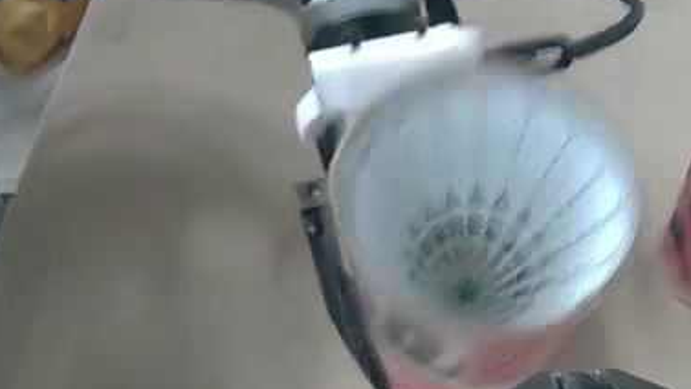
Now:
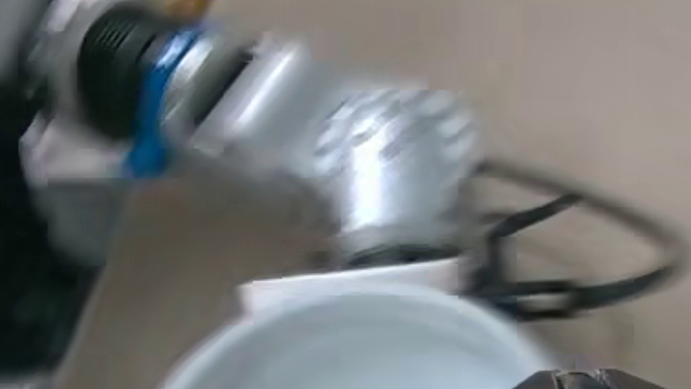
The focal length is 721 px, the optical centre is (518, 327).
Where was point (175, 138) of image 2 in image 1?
moved
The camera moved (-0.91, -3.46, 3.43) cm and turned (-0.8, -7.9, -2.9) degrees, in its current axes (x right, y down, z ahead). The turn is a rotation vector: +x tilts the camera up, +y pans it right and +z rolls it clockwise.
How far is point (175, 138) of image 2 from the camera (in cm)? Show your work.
Match in image 1: it moved, so can't triangulate
Depth by eye ≈ 27.7 cm
